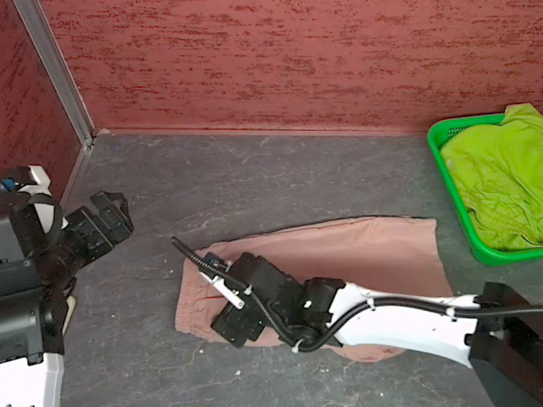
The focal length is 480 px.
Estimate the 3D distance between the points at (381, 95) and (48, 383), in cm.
94.1
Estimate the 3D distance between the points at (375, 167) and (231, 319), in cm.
58.5
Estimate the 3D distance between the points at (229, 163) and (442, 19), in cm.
58.1
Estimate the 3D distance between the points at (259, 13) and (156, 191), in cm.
46.5
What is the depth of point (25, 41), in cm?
100.2
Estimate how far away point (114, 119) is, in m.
1.243
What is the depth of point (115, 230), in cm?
61.3
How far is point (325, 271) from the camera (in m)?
1.013
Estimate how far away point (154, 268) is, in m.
0.986
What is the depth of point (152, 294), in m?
0.959
